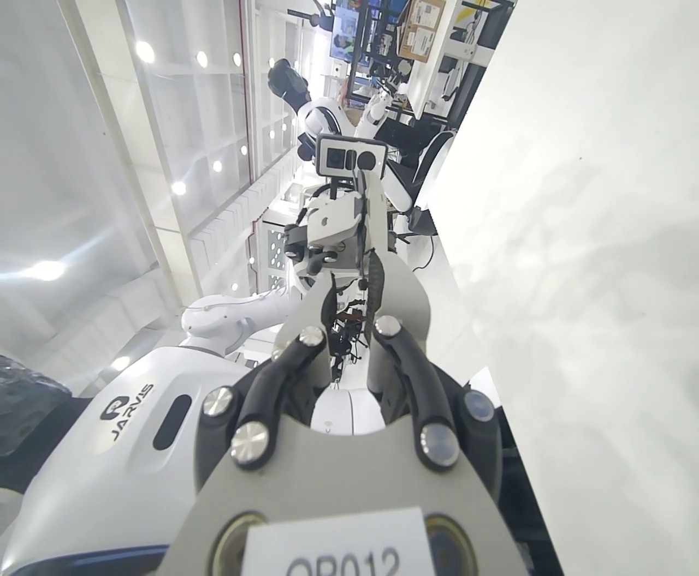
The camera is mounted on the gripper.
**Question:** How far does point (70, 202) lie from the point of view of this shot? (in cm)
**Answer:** Maybe 262.1 centimetres.

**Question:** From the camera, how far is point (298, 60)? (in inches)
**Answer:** It's 188.3 inches away.

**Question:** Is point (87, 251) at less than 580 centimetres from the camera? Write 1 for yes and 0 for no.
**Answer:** 1

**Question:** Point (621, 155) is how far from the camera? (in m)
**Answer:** The camera is 0.179 metres from point (621, 155).

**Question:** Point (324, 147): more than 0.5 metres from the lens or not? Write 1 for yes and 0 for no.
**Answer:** 0

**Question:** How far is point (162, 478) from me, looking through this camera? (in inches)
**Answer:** I'd estimate 11.2 inches.

